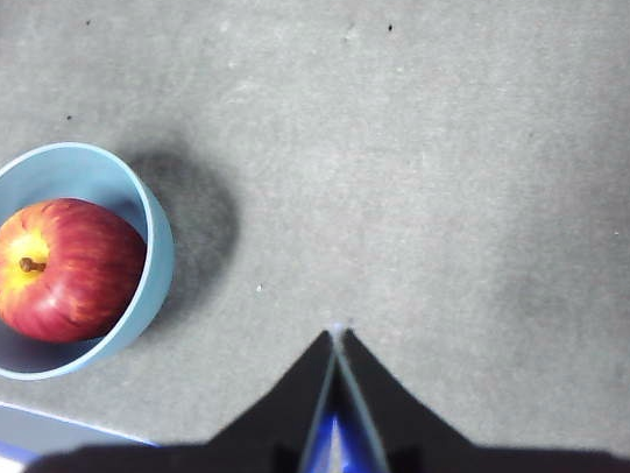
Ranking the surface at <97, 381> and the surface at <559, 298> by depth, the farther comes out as the surface at <97, 381>.
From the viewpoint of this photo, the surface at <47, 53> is 0.378 m away.
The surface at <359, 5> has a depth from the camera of 0.316 m.
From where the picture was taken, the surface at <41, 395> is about 0.315 m away.
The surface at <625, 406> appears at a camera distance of 0.228 m.
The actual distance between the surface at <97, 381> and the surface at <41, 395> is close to 0.038 m.
